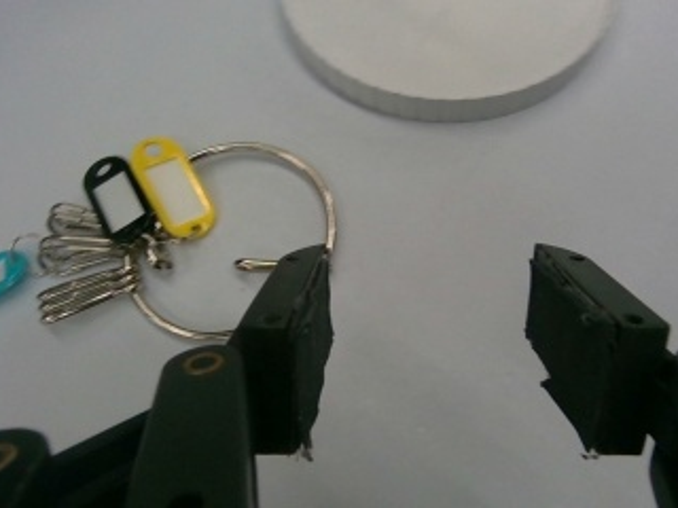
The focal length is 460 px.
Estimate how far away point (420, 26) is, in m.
0.222
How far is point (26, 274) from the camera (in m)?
0.193
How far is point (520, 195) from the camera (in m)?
0.202
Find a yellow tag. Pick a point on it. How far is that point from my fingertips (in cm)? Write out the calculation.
Where the fingertips would meet: pixel (427, 280), depth ≈ 11.2 cm
Yellow tag: pixel (162, 170), depth ≈ 19.5 cm
Ahead = object depth - fingertip depth = 19.5 - 11.2 = 8.3 cm
Right of the fingertips ≈ -10.6 cm
Down from the fingertips ≈ -4.2 cm
Total distance = √(ahead² + right² + down²) = √(8.3² + (-10.6)² + (-4.2)²) = 14.1 cm
